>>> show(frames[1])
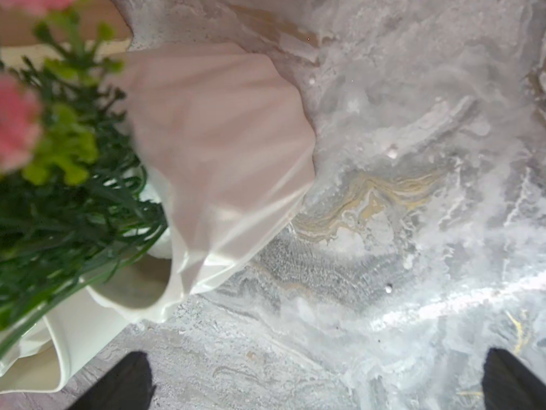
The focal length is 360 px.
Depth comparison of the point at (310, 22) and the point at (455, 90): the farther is the point at (310, 22).
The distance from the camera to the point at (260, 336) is 24.3 centimeters.
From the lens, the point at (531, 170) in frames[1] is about 11.8 centimeters away.
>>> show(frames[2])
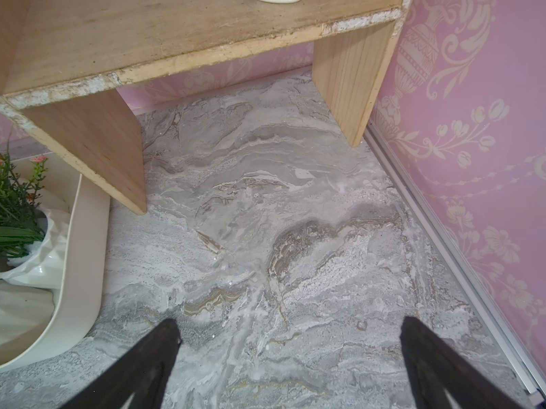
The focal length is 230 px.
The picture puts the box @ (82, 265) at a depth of 30.3 centimeters.
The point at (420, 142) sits 38.9 centimeters from the camera.
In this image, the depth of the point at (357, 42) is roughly 31.8 centimeters.
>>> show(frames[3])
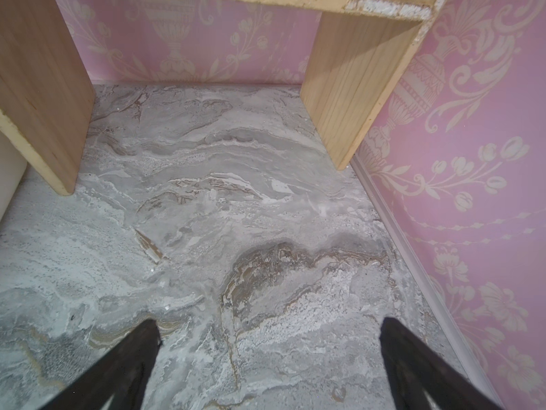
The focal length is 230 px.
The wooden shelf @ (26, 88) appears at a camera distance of 21.0 centimeters.
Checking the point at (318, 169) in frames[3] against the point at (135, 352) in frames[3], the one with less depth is the point at (135, 352) in frames[3].
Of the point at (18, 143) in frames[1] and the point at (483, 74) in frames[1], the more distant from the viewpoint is the point at (483, 74) in frames[1].
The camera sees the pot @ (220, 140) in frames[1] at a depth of 11.9 centimeters.
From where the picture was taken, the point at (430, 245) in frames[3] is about 35.8 centimeters away.
